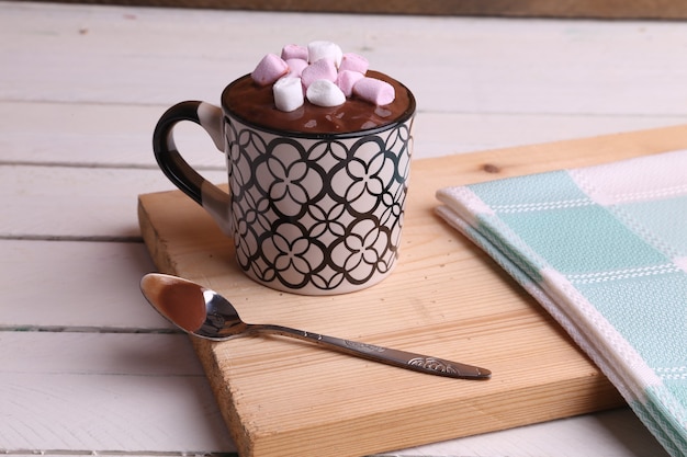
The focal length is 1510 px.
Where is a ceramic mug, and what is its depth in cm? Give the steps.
Position in the image: (301, 197)
Opposite edges: (154, 145), (400, 232)
Size in pixels = sqrt((400 - 154)**2 + (232 - 145)**2) = 261 px
Actual size ~ 11.0 cm
Distance = focal length * actual size / size in pixels = 1510 * 11.0 / 261 = 63.6 cm
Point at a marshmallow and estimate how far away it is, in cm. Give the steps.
Position in the image: (374, 91)
Opposite edges: (353, 84), (395, 96)
Size in pixels = sqrt((395 - 353)**2 + (96 - 84)**2) = 44 px
Actual size ~ 1.8 cm
Distance = focal length * actual size / size in pixels = 1510 * 1.8 / 44 = 61.8 cm
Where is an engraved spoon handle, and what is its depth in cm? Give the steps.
Position in the image: (382, 353)
Opposite edges: (248, 327), (487, 377)
Size in pixels = sqrt((487 - 248)**2 + (377 - 327)**2) = 244 px
Actual size ~ 9.8 cm
Distance = focal length * actual size / size in pixels = 1510 * 9.8 / 244 = 60.6 cm
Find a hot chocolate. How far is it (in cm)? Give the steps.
Position in the image: (325, 107)
Opposite edges: (226, 90), (413, 99)
Size in pixels = sqrt((413 - 226)**2 + (99 - 90)**2) = 187 px
Actual size ~ 7.8 cm
Distance = focal length * actual size / size in pixels = 1510 * 7.8 / 187 = 63.0 cm
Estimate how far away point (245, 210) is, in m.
0.648
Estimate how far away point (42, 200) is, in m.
0.773
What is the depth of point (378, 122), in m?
0.617
